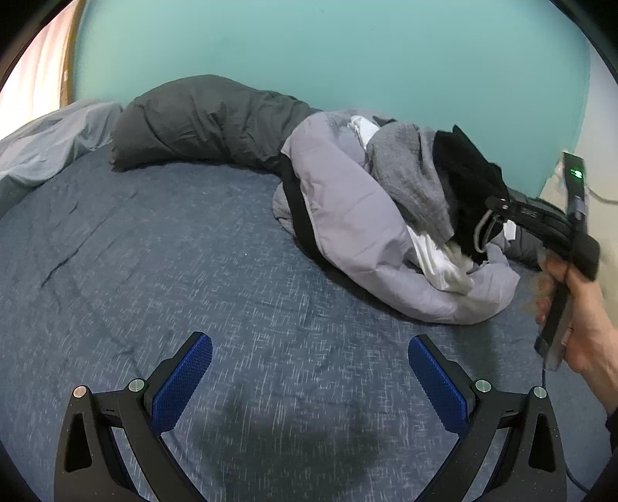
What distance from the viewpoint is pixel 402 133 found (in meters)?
0.36

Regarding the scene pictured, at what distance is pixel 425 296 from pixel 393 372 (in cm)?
11.2

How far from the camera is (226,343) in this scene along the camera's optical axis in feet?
0.76

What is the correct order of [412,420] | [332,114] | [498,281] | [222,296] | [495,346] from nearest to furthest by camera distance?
1. [412,420]
2. [222,296]
3. [495,346]
4. [498,281]
5. [332,114]

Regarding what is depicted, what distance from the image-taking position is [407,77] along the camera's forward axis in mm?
604

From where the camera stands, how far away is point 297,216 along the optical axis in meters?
0.37

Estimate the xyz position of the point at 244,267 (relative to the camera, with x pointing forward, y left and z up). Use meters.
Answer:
(0.320, 0.091, -0.003)

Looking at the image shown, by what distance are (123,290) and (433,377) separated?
32.4 cm

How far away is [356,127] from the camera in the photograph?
0.49 m

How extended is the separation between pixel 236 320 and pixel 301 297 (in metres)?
0.09

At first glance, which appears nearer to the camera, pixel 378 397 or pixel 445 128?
pixel 378 397

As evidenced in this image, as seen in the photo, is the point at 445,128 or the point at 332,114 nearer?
the point at 332,114

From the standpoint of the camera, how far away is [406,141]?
354mm

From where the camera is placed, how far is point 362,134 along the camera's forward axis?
1.502 ft

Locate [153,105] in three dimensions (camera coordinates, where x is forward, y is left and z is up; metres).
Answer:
(0.387, 0.379, 0.385)

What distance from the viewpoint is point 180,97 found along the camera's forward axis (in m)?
0.41

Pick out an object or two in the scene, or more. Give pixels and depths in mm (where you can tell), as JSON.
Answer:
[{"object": "rolled dark grey duvet", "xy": [201, 120], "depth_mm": 427}, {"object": "teal wall", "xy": [328, 50]}, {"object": "light grey garment", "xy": [348, 216], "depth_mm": 308}, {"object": "blue bed sheet", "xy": [193, 270], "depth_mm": 291}, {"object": "pale grey sheet", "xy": [46, 143]}, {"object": "darker grey knit", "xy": [410, 174], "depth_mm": 322}]

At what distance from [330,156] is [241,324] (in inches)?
10.65
